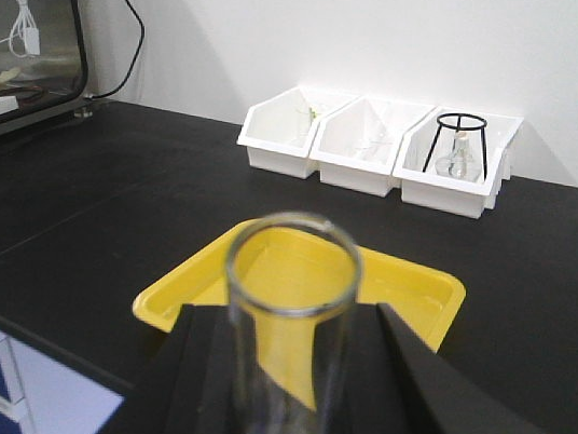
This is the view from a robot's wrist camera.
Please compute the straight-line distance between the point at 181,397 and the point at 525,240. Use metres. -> 0.82 metres
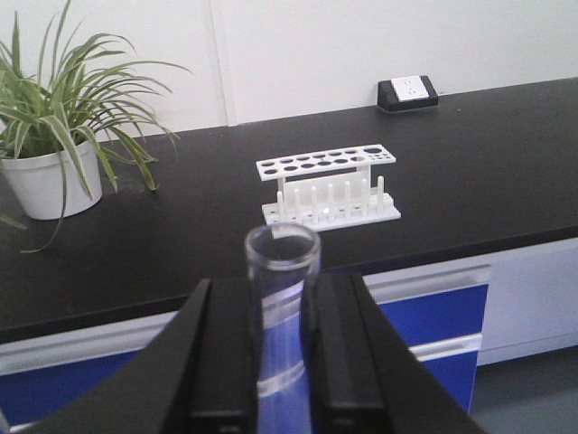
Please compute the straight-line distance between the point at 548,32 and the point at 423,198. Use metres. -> 0.90 metres
